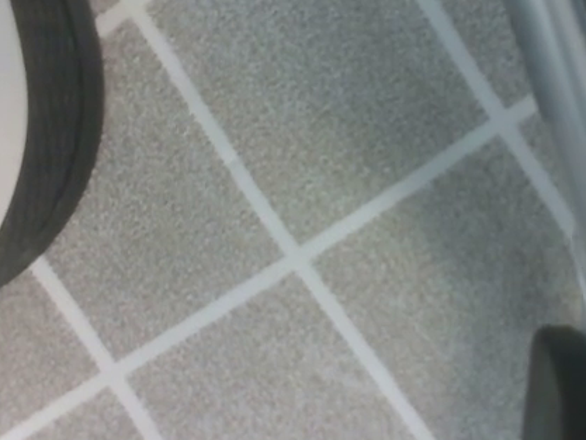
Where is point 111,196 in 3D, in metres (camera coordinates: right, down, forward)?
(-0.030, -0.004, 0.143)

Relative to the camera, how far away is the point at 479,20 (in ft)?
0.428

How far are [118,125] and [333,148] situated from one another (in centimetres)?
3.6

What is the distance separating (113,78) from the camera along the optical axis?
140 mm

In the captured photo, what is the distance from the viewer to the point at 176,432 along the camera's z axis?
14.8cm

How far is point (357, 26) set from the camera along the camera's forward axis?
133 mm

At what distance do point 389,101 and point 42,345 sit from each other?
0.239ft

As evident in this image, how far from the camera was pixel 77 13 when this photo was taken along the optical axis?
5.22 inches

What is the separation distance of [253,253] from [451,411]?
0.042 metres

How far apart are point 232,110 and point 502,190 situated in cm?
4.5

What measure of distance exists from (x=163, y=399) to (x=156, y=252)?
0.026m

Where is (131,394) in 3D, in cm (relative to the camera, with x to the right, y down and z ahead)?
(-2.8, 3.0, 14.8)

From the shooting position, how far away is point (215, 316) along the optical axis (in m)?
0.144

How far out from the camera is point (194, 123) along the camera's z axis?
0.139 metres

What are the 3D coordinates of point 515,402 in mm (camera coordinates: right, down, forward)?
(37, 30, 140)

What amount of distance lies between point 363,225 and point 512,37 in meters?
0.037

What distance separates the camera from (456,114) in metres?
0.133

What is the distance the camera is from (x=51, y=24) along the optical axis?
12.3cm
